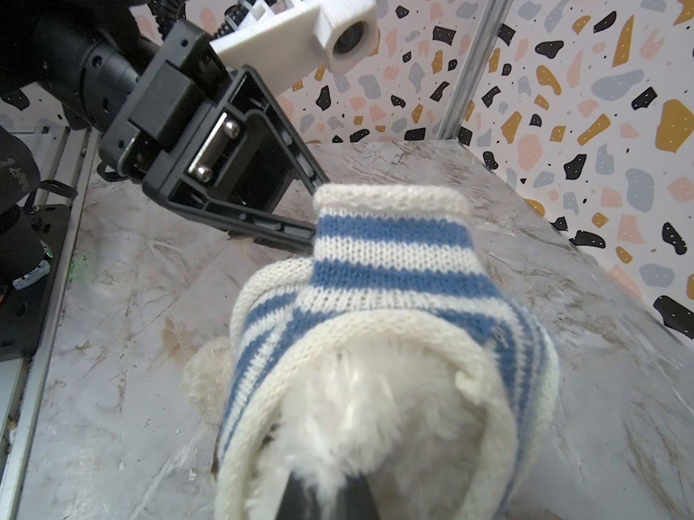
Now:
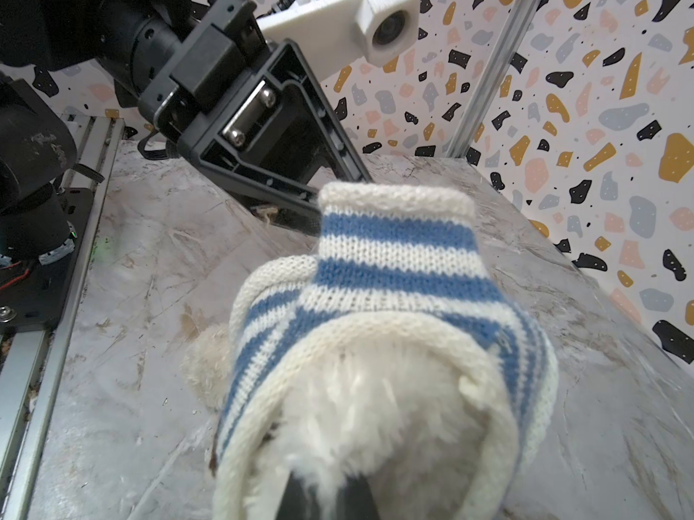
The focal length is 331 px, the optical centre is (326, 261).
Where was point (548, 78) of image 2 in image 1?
[538, 49]
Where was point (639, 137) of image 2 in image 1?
[634, 106]
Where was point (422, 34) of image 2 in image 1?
[403, 12]
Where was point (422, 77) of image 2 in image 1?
[406, 57]
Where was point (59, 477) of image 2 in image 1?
[41, 510]
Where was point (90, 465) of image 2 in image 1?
[72, 495]
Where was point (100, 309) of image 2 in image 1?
[79, 331]
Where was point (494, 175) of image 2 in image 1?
[487, 154]
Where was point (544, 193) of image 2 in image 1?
[538, 170]
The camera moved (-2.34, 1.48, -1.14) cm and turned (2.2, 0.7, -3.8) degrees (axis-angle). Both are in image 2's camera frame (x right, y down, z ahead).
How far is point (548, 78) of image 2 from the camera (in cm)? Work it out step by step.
Match in image 1: (538, 49)
Lens distortion: small, but non-square pixels can throw off triangulation
Depth ≈ 62.1 cm
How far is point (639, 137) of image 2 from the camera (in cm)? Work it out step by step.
Match in image 1: (634, 106)
Lens distortion: small, but non-square pixels can throw off triangulation
Depth ≈ 50.4 cm
